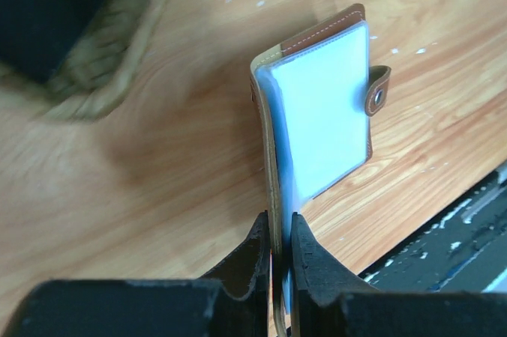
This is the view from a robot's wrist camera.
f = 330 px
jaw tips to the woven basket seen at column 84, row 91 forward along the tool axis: 2 in.
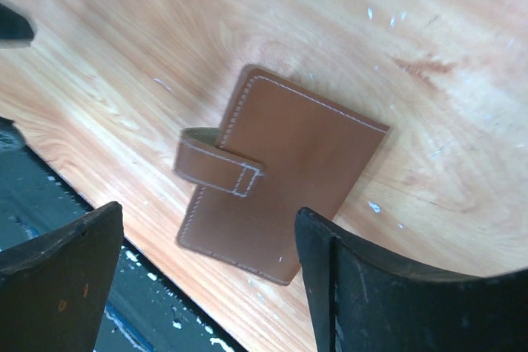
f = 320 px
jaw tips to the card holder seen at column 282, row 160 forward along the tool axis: 1 in.
